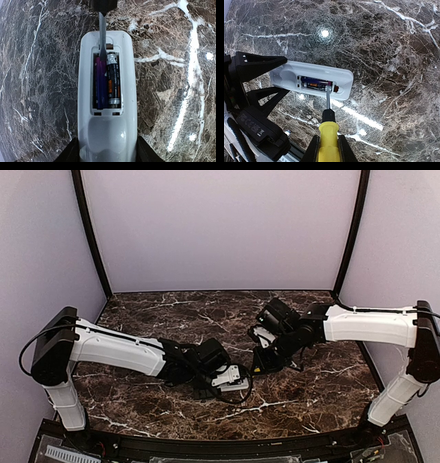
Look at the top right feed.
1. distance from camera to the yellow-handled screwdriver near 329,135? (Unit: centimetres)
8.7 centimetres
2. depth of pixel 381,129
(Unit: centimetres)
17.0 centimetres
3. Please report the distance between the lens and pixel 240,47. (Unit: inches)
11.3 inches
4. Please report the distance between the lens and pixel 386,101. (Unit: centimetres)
16.2 centimetres
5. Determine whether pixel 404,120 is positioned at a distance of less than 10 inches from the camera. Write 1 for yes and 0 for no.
1
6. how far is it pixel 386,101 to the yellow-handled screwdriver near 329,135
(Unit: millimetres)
118 millimetres
